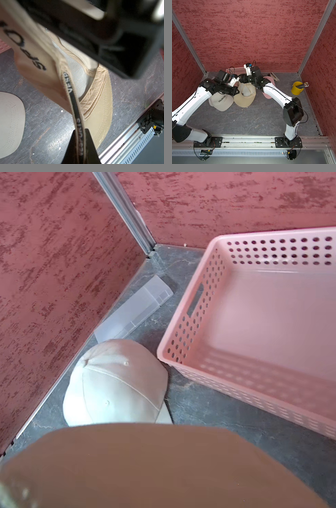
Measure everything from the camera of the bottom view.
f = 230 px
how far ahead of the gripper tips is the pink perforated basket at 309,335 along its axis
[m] about 0.229 meters
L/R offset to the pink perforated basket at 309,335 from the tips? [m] right by 0.252 meters
